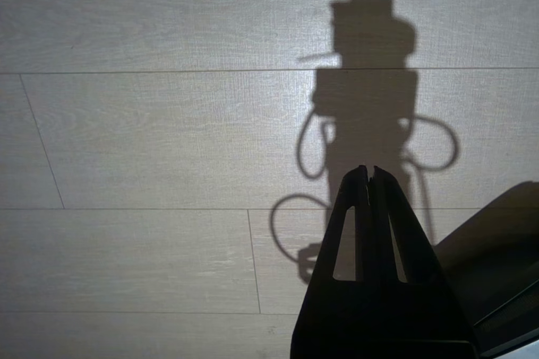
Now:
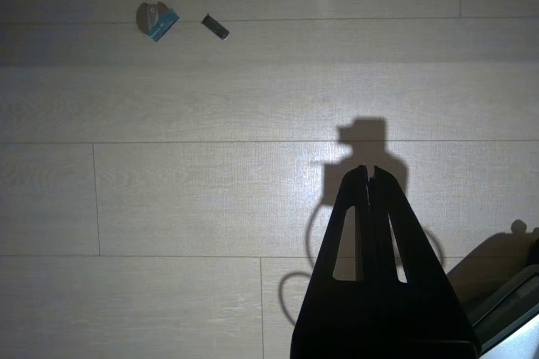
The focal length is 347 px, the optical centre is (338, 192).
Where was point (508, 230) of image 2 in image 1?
[536, 178]
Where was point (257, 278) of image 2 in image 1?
[246, 232]
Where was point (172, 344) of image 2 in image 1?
[163, 296]
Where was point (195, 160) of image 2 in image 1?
[156, 96]
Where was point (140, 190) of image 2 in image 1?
[95, 134]
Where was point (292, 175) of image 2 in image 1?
[278, 114]
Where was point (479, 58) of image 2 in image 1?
out of view
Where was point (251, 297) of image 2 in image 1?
[241, 251]
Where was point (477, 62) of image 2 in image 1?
out of view
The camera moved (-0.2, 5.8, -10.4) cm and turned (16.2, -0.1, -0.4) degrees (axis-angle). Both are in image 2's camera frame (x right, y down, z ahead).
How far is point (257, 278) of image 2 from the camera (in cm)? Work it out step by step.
Match in image 1: (246, 232)
Lens distortion: small
Without the rotation = (246, 232) rotated by (-16.2, 0.1, 0.4) degrees = (239, 337)
Shift in y = 337 - 278 = 59 px
Pixels from centre = 337 - 192 = 145 px
Depth = (focal length * move down - pixels from centre * move ahead) / shift = (347 * 5.8 - 145 * (-10.4)) / 59 = (2012.6 - (-1508)) / 59 = 3520.6 / 59 = 59.7 cm
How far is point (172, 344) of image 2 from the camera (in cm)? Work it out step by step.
Match in image 1: (163, 296)
Lens distortion: small
Without the rotation = (163, 296) rotated by (-16.2, 0.1, 0.4) degrees = (138, 415)
Shift in y = 415 - 344 = 71 px
Pixels from centre = 415 - 192 = 223 px
Depth = (focal length * move down - pixels from centre * move ahead) / shift = (347 * 5.8 - 223 * (-10.4)) / 71 = (2012.6 - (-2319.2)) / 71 = 4331.8 / 71 = 61.0 cm
